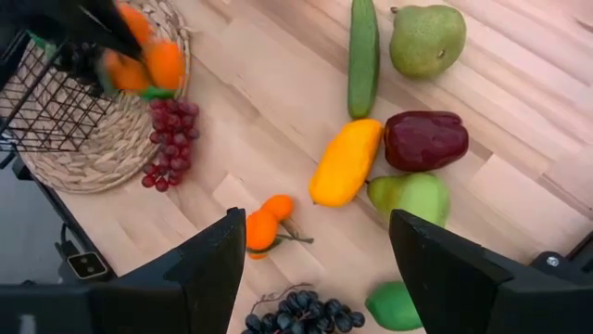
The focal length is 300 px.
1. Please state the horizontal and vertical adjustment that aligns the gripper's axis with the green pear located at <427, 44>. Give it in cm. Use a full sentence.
In the gripper's own frame, pointing the fingers straight at the green pear located at <427, 44> calls for a shift of 12.8 centimetres to the right and 6.8 centimetres up.
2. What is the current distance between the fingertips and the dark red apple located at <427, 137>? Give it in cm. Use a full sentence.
From the fingertips, the distance to the dark red apple located at <427, 137> comes to 23.8 centimetres.
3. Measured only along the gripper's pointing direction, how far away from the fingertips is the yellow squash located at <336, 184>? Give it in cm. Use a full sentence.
To be level with the yellow squash located at <336, 184>, the gripper must still advance 21.1 centimetres.
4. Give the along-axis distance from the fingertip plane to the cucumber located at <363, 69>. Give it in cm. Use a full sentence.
Ignoring sideways offset, the cucumber located at <363, 69> is ahead of the fingertips along the approach axis by 28.1 centimetres.
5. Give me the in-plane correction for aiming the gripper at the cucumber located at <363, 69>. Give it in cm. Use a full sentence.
To center the cucumber located at <363, 69> on the tool axis, the gripper moves 7.3 centimetres to the right and 4.2 centimetres up.
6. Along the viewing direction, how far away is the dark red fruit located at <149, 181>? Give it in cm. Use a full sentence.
Looking through the camera, the dark red fruit located at <149, 181> is about 42.0 centimetres away.
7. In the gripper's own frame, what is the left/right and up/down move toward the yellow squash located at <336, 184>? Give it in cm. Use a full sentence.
To line the gripper up with the yellow squash located at <336, 184> in its own frame, it should move 3.7 centimetres to the right and 7.7 centimetres down.
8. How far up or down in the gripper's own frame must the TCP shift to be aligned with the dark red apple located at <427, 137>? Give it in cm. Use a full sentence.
For the arm to point straight at the dark red apple located at <427, 137>, its up/down shift in gripper coordinates is 2.1 centimetres down.
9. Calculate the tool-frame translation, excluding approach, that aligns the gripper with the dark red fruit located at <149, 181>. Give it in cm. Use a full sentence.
In the gripper's own frame, pointing the fingers straight at the dark red fruit located at <149, 181> calls for a shift of 21.3 centimetres to the left and 10.7 centimetres down.
